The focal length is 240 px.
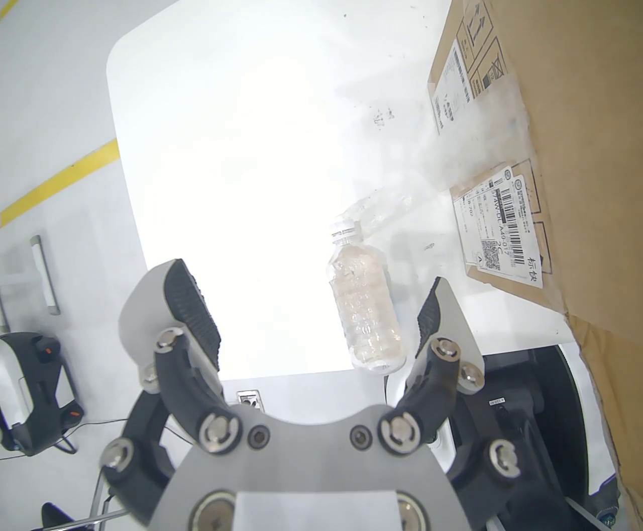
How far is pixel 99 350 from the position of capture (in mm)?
1289

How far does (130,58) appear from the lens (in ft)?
1.191

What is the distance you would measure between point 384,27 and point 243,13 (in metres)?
0.203

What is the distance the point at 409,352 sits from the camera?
12.69 inches

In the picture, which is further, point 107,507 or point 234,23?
point 107,507

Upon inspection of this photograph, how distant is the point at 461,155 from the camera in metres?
0.196

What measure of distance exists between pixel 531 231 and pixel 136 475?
224 mm

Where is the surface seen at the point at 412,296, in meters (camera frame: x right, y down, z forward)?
(0.125, 0.036, 0.305)

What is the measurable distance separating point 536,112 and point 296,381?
1.128 m

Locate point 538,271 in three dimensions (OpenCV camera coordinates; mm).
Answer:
(147, 2, 150)

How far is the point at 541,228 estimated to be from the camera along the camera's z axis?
138mm

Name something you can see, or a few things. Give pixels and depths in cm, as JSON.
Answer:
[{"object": "bottle", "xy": [364, 311], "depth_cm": 28.2}]

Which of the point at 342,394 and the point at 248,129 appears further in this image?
the point at 342,394

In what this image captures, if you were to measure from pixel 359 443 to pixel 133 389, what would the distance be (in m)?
1.678

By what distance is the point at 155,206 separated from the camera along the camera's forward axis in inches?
14.70

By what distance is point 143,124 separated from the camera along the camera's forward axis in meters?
0.365

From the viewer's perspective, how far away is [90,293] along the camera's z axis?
125.5cm

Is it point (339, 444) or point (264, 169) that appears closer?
point (339, 444)
